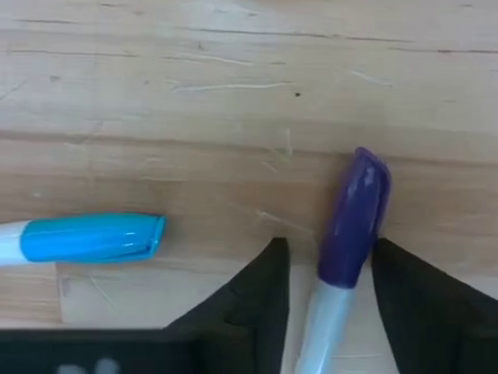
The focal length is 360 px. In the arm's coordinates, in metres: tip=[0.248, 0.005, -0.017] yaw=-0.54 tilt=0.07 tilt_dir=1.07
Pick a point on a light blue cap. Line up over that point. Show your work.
Light blue cap: at (90, 238)
Spot straight below the gripper: (330, 250)
Offset right in the image ≈ -0.067 m
Offset up in the image ≈ 0.008 m
Image right, in the arm's axes = (cos(yaw), sin(yaw)) = (cos(-0.54), sin(-0.54)) = (0.858, -0.514)
Image up, in the arm's axes = (-sin(yaw), cos(yaw)) = (0.514, 0.858)
Move = offset right × image right + offset up × image up = -0.067 × (0.858, -0.514) + 0.008 × (0.514, 0.858) = (-0.053, 0.041) m
Goal = tip + move = (0.248, 0.005) + (-0.053, 0.041) = (0.195, 0.046) m
Length of the move = √((-0.053)² + 0.041²) = 0.067 m
Lined up before the move (within 0.02 m)? 0.067 ≥ 0.02, so no
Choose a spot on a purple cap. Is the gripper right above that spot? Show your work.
Purple cap: at (356, 214)
Spot straight below the gripper: (330, 250)
Offset right in the image ≈ 0.006 m
Offset up in the image ≈ 0.015 m
Image right, in the arm's axes = (cos(yaw), sin(yaw)) = (cos(-0.54), sin(-0.54)) = (0.858, -0.514)
Image up, in the arm's axes = (-sin(yaw), cos(yaw)) = (0.514, 0.858)
Move = offset right × image right + offset up × image up = 0.006 × (0.858, -0.514) + 0.015 × (0.514, 0.858) = (0.013, 0.010) m
Goal = tip + move = (0.248, 0.005) + (0.013, 0.010) = (0.261, 0.015) m
Length of the move = √(0.013² + 0.010²) = 0.016 m
Lined up (within 0.02 m)? 0.016 < 0.02, so yes
